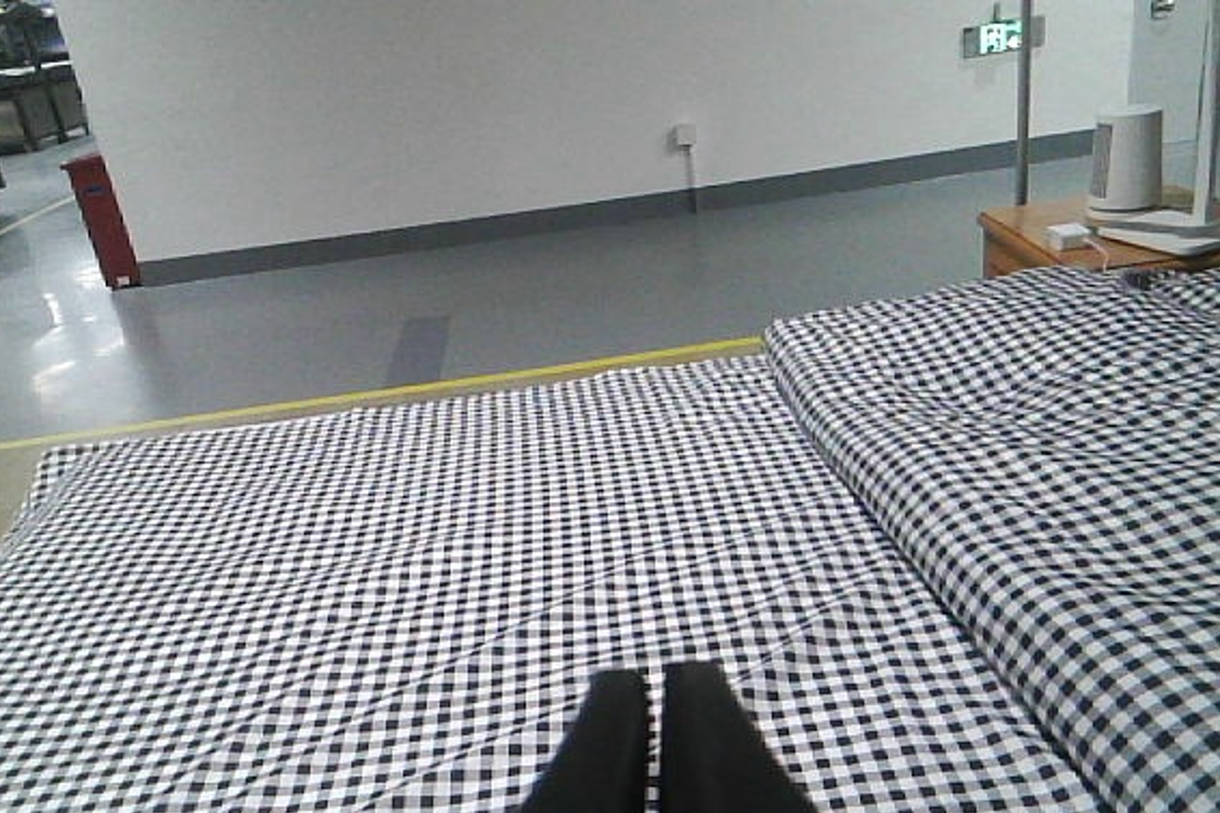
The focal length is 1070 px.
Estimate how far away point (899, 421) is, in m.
1.142
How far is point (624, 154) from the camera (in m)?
4.650
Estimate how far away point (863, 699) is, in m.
0.821
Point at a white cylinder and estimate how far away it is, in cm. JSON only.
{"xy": [1126, 162], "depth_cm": 191.5}
